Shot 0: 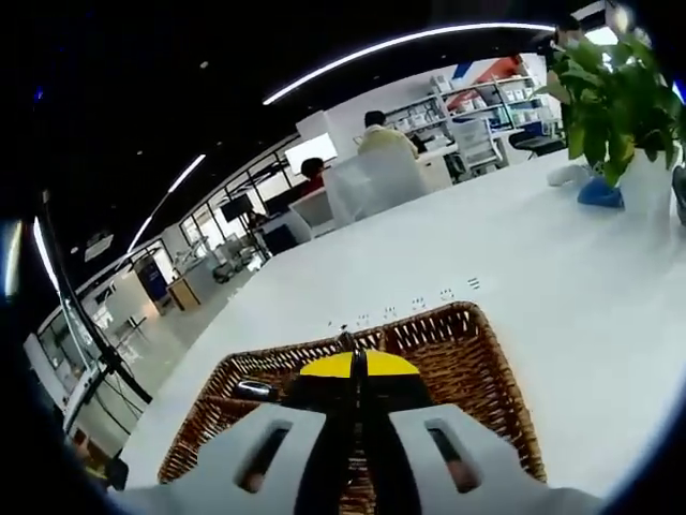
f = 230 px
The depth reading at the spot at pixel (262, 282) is 71 centimeters.
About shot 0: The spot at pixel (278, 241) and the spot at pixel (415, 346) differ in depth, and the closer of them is the spot at pixel (415, 346).
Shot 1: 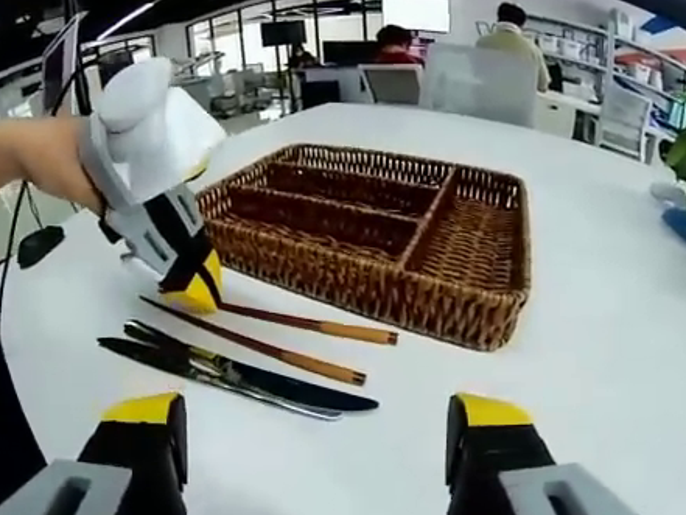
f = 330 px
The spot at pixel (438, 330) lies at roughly 24 centimeters from the camera.
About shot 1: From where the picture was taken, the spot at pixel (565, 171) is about 58 centimeters away.
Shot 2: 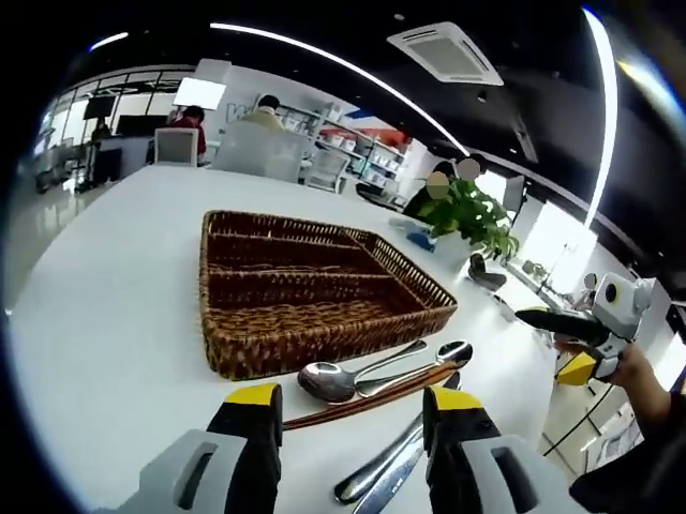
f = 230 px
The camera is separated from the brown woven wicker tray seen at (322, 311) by 26 centimeters.
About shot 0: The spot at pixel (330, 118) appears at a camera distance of 429 centimeters.
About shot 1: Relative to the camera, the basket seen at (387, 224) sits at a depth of 31 centimeters.
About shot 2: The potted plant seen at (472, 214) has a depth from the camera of 61 centimeters.
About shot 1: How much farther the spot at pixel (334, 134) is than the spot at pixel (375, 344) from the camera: 50 centimeters.
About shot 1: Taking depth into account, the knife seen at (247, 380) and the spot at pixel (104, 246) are 32 centimeters apart.
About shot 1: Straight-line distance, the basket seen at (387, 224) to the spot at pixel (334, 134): 50 centimeters.
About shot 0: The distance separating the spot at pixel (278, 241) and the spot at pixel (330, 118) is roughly 284 centimeters.
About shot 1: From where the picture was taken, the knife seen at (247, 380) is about 21 centimeters away.
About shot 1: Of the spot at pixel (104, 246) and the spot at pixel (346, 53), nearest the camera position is the spot at pixel (104, 246).
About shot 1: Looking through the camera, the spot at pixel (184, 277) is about 24 centimeters away.
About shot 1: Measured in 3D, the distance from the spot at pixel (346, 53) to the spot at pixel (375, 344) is 455 centimeters.
